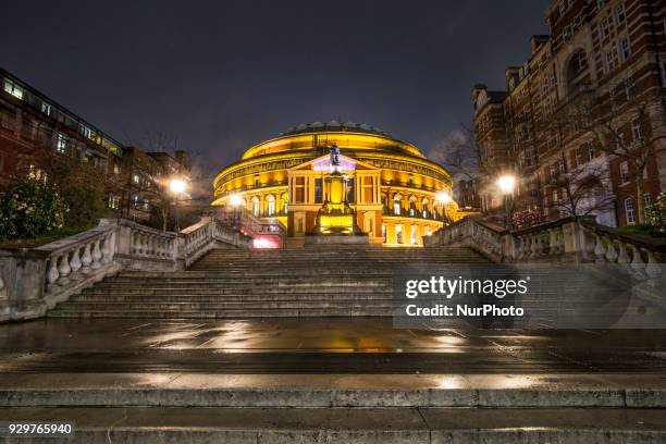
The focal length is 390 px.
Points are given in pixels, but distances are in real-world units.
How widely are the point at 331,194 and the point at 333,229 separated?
308 cm

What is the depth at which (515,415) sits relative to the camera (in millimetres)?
3359

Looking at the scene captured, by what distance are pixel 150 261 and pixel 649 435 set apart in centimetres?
1489

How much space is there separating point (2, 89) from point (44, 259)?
139ft

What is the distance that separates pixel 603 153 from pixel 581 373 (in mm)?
45744

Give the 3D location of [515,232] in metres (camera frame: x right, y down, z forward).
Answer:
(7.78, 0.44, 16.64)

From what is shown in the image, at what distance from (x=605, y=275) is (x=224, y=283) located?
453 inches

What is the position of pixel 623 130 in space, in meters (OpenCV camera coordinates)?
(29.18, -9.25, 39.22)

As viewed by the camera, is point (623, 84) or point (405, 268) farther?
point (623, 84)

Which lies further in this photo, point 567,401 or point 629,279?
point 629,279

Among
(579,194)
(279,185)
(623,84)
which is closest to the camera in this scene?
(579,194)

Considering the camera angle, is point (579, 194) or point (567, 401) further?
point (579, 194)

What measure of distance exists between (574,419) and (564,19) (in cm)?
6214

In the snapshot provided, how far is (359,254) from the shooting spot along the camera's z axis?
19.1 meters

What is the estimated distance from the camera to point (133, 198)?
55.8 meters

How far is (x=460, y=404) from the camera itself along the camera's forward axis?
358 centimetres

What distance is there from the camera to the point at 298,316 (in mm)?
10312

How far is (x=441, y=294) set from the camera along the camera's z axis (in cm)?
1161

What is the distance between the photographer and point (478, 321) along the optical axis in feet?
30.3

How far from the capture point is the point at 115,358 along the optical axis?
520cm

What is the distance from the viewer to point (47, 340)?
673 cm

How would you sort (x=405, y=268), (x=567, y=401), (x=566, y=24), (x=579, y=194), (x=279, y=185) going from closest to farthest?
(x=567, y=401) < (x=405, y=268) < (x=579, y=194) < (x=566, y=24) < (x=279, y=185)

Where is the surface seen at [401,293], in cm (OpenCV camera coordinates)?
(202, 212, 1160)
